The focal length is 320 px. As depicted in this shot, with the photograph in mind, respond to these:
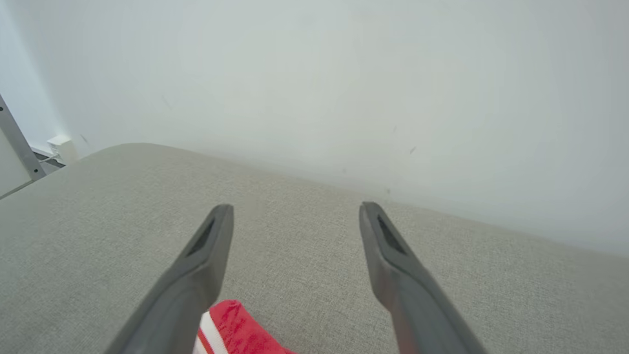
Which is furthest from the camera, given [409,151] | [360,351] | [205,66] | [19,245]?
[205,66]

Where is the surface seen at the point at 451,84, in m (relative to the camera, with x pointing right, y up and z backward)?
(0.200, 0.134, -0.475)

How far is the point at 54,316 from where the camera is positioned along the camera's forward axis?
0.274 m

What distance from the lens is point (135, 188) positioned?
18.01 inches

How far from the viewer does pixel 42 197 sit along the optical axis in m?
0.463

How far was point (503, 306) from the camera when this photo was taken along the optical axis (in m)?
0.264

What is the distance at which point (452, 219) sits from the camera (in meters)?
0.381

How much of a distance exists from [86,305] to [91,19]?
2.412 ft

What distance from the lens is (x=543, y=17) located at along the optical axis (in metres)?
0.397

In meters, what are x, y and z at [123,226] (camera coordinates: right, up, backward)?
(-0.237, -0.061, -0.378)

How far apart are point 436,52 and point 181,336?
1.622ft

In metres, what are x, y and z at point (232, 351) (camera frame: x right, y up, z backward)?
(-0.053, -0.111, -0.191)

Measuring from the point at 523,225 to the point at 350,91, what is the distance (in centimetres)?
36.3

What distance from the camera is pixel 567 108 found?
42.6 centimetres

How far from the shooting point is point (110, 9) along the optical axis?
2.285ft

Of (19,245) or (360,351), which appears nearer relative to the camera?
(360,351)

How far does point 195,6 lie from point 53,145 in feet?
2.800

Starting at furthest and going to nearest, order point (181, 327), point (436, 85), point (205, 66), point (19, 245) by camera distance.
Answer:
1. point (205, 66)
2. point (436, 85)
3. point (19, 245)
4. point (181, 327)

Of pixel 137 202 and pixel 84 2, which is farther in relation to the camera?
pixel 84 2

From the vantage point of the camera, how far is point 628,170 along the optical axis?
42.3 cm

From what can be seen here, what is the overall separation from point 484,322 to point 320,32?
46.4cm

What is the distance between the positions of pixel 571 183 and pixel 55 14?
1.156 m

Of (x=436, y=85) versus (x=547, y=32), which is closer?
(x=547, y=32)
